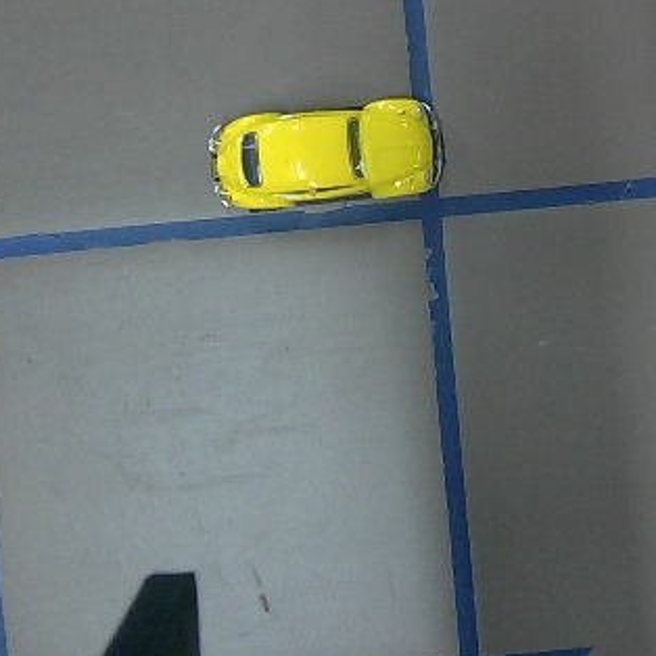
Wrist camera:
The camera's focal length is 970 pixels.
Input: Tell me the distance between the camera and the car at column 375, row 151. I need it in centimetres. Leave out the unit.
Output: 46.1
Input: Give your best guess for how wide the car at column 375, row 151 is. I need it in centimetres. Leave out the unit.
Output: 4.2
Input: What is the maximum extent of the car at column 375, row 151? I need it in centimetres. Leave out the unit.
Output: 11.3
